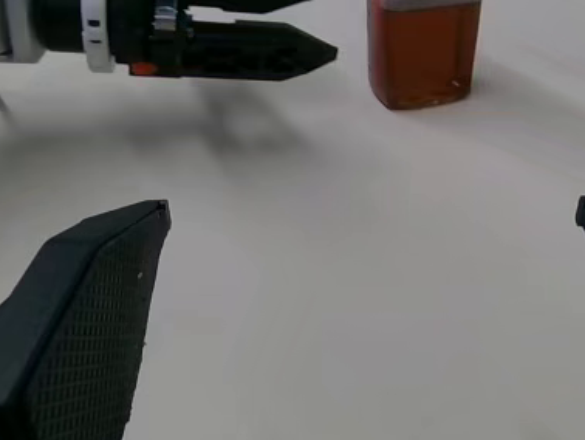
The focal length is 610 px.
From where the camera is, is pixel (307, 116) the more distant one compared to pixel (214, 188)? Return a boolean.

True

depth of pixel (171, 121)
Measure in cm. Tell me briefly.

The camera sees pixel (171, 121) at a depth of 36.8 centimetres.

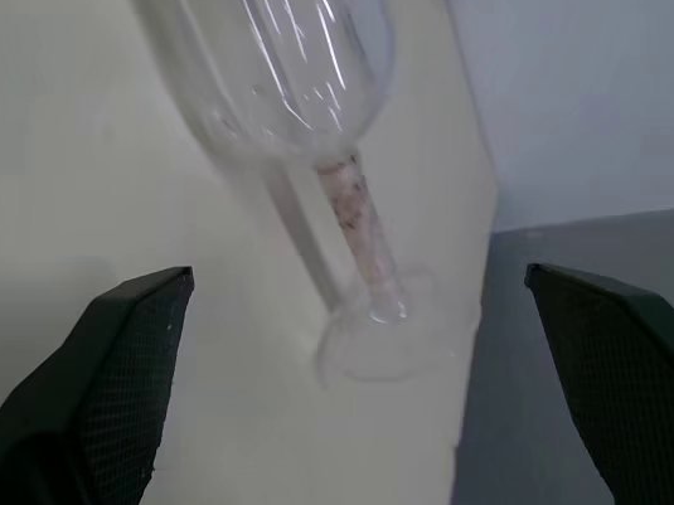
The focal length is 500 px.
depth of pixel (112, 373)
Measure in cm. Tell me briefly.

The camera sees pixel (112, 373) at a depth of 6.5 centimetres.

